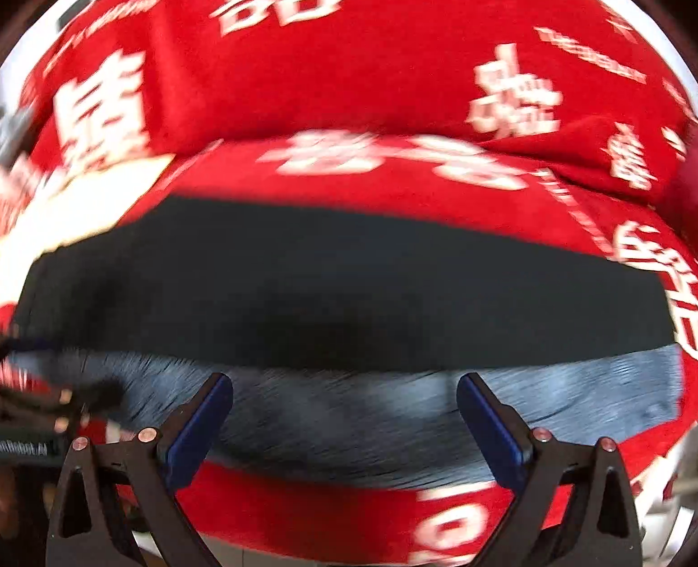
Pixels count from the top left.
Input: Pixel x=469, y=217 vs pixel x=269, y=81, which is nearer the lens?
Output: pixel x=469, y=217
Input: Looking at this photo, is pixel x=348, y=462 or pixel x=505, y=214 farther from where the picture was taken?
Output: pixel x=505, y=214
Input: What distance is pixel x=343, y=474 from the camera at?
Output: 5.5 in
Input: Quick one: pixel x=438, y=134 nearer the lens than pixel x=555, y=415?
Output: nope
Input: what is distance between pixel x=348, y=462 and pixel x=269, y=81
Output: 19.5 in
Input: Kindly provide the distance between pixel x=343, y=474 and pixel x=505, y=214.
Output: 12.5 in
